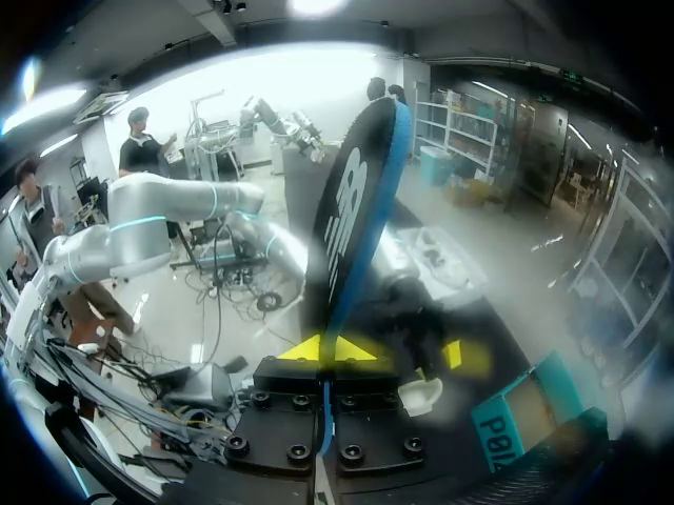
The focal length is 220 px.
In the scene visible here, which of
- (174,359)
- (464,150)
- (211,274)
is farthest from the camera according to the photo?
(464,150)

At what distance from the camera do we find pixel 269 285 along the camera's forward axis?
1.83 metres

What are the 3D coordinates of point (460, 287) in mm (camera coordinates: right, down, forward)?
(482, 121, 713)

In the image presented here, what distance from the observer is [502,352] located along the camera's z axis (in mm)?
520

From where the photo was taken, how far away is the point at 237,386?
41.36 inches

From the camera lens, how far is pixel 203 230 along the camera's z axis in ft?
6.07

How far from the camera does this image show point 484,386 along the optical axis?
0.45 meters

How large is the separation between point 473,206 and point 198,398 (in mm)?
3847

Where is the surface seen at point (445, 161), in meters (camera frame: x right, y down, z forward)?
(1.985, -1.605, 3.195)

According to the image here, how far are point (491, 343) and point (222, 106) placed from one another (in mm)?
4494

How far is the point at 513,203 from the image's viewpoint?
2798mm

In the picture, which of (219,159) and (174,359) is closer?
(174,359)

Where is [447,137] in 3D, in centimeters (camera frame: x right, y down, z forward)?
(219.1, -220.9, 332.1)

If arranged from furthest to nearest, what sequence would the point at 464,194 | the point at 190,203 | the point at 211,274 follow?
the point at 464,194, the point at 211,274, the point at 190,203

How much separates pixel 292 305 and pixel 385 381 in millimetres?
1658

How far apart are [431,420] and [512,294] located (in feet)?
6.42

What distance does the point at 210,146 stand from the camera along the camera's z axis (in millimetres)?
1416

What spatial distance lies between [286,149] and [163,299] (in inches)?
87.74

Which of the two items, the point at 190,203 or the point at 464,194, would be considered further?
the point at 464,194

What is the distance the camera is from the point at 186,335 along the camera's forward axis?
142.6cm

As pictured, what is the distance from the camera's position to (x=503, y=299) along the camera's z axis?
1599mm

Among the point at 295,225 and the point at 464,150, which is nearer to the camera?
the point at 295,225

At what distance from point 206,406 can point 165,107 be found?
438.5cm
